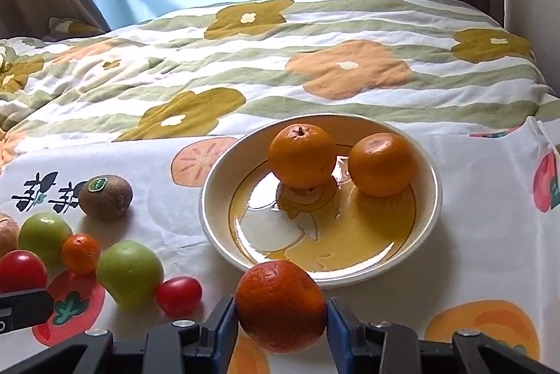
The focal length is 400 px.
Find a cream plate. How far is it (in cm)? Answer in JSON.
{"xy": [429, 214], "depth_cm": 29.2}
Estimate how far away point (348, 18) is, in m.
1.044
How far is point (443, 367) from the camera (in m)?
0.085
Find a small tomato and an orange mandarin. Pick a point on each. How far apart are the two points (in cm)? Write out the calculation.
Small tomato: pixel (178, 295), depth ≈ 28.6 cm
Orange mandarin: pixel (280, 305), depth ≈ 13.0 cm
Offset across the image ≈ 8.0 cm
Depth offset = 28.6 − 13.0 = 15.6 cm
Total distance = √(offset across the image² + depth offset²) = √(8.0² + 15.6²) = 17.5 cm
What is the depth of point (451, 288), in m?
0.277
